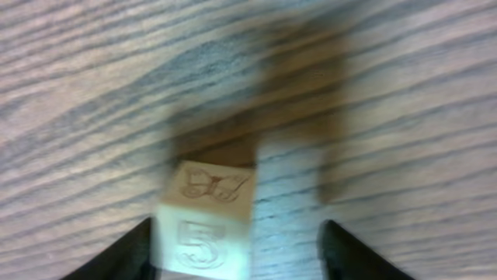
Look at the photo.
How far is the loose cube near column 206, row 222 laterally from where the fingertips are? left by 1.2 centimetres
